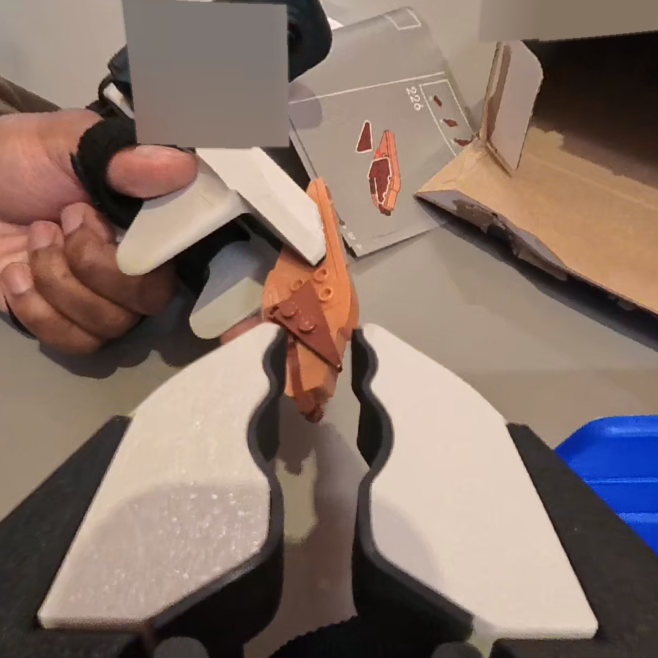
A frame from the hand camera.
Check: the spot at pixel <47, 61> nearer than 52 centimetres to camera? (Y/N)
Y

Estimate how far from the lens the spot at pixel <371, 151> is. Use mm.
321 millimetres

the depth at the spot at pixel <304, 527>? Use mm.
211 millimetres

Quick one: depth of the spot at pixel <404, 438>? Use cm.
9.1 centimetres

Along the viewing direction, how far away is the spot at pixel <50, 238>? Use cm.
21.5 centimetres

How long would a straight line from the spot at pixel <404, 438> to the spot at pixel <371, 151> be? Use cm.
26.0 centimetres

